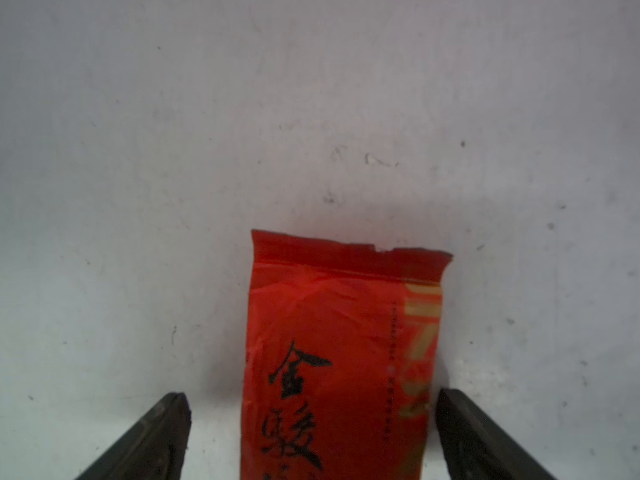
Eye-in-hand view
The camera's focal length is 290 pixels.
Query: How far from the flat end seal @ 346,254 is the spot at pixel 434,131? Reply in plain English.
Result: Straight-line distance, the spot at pixel 434,131 to the flat end seal @ 346,254: 4.0 centimetres.
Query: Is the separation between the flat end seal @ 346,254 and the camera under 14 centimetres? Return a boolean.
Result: True
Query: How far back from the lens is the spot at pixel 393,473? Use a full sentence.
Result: The spot at pixel 393,473 lies at roughly 7.7 centimetres from the camera.
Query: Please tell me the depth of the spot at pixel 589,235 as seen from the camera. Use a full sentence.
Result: From the viewpoint of this photo, the spot at pixel 589,235 is 8.6 centimetres away.
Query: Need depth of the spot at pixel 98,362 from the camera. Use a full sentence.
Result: In this image, the depth of the spot at pixel 98,362 is roughly 9.8 centimetres.
